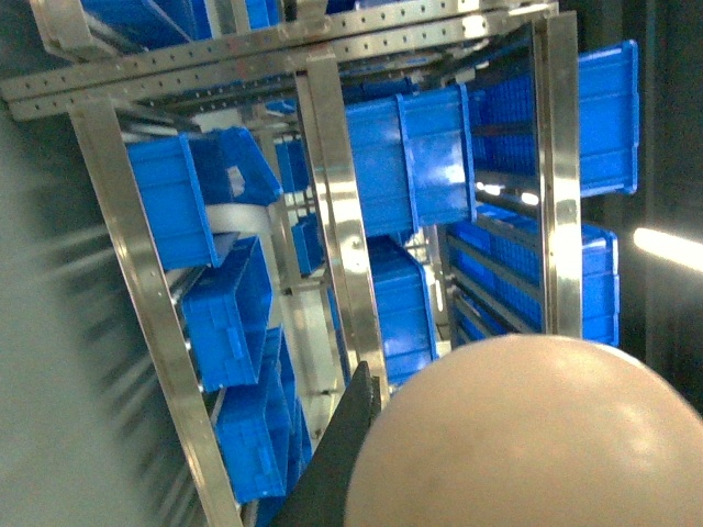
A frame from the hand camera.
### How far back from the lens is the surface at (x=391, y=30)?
Approximately 40.9 inches.

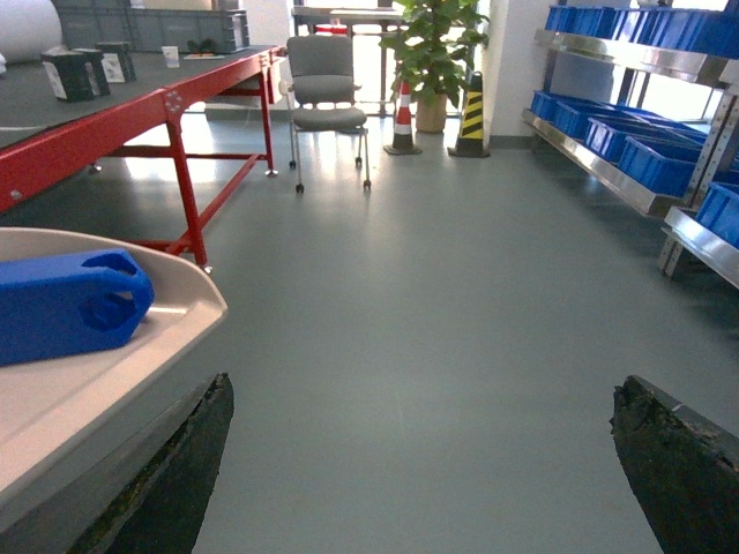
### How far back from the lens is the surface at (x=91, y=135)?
Approximately 50.7 inches.

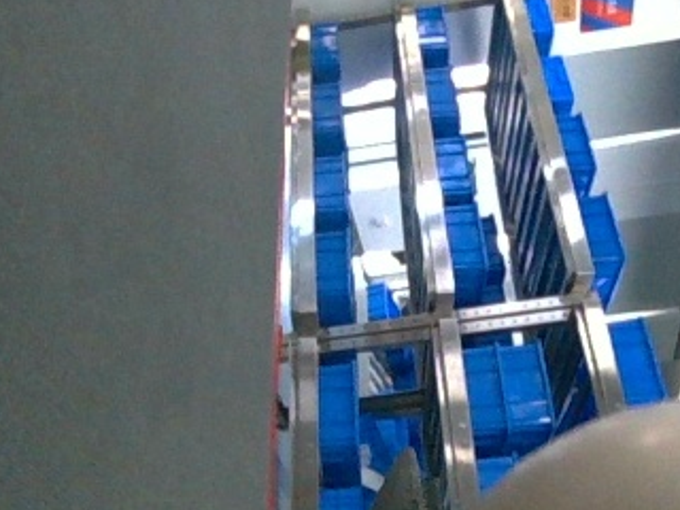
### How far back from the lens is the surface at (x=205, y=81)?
Approximately 28.4 inches.

